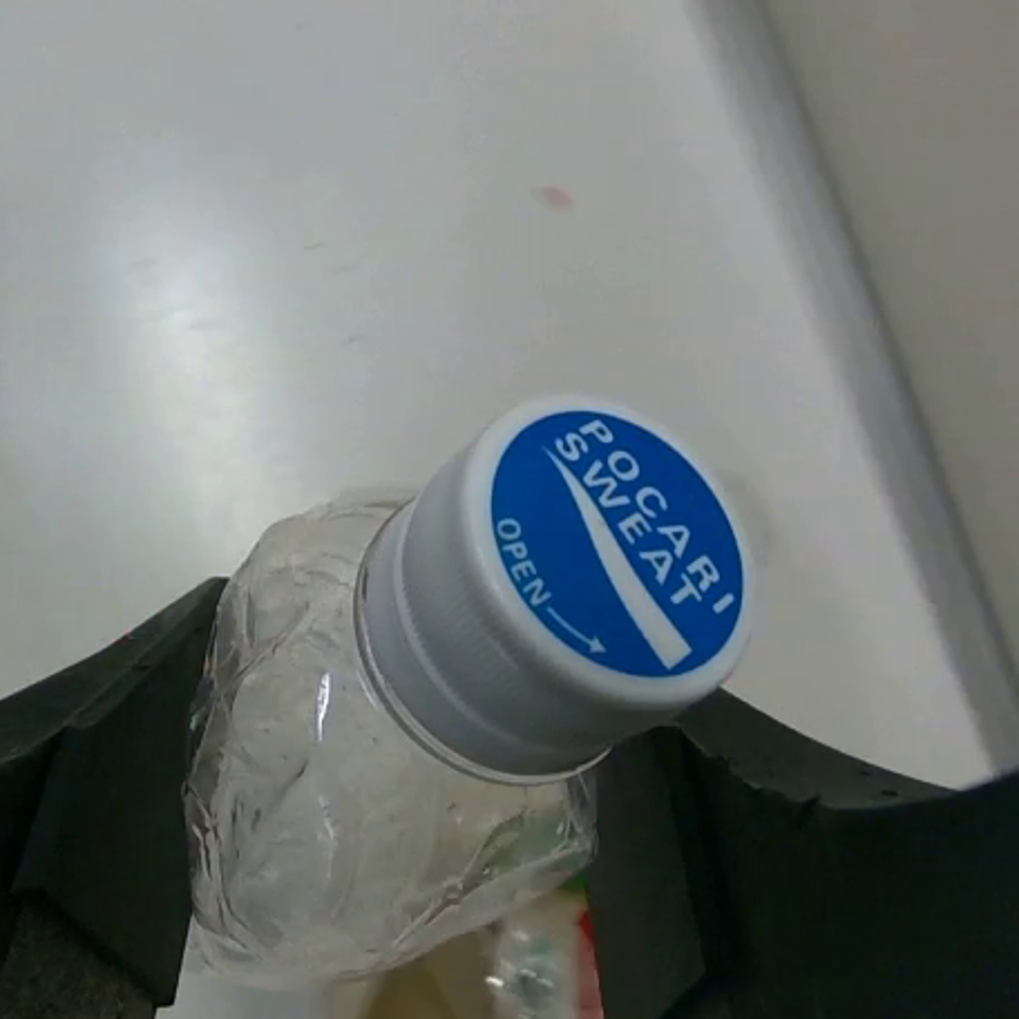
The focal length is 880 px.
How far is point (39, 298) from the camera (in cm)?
50.2
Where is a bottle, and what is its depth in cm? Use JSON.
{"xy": [427, 658], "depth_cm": 9.0}
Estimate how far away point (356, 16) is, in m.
0.567
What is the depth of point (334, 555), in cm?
12.2
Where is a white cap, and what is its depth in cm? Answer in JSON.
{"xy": [557, 591], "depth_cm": 7.9}
